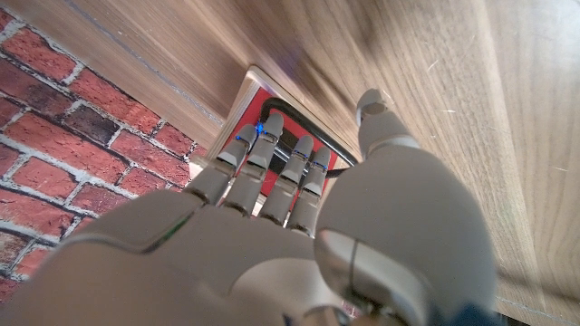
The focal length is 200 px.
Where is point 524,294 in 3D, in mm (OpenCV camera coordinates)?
(444, 222, 388)

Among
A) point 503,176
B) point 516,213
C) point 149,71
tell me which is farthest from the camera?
point 149,71

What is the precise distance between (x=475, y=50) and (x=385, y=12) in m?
0.053

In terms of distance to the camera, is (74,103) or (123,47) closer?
(123,47)

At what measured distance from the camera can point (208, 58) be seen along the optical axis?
0.226m

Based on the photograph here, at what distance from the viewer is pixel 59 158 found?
17.17 inches

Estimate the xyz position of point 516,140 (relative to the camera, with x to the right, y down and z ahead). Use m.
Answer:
(0.158, -0.019, 0.143)

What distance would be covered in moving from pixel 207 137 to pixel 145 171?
0.198 metres

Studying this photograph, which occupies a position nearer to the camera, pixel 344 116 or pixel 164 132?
pixel 344 116

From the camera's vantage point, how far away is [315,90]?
0.190m

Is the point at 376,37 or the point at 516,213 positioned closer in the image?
the point at 376,37

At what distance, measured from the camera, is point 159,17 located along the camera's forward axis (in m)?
0.206

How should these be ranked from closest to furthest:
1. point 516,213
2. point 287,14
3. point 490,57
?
point 490,57 < point 287,14 < point 516,213

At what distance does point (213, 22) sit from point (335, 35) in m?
0.114

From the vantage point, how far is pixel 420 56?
126 millimetres

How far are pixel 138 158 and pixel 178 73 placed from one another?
33.8cm

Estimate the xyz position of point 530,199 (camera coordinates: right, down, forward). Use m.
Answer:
(0.214, 0.025, 0.182)

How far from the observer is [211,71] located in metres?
0.245

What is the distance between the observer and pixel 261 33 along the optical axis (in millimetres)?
166

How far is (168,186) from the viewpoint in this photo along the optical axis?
1.828ft

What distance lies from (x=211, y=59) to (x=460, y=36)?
0.221m

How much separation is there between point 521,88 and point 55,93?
725 mm

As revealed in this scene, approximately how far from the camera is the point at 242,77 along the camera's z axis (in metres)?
0.227
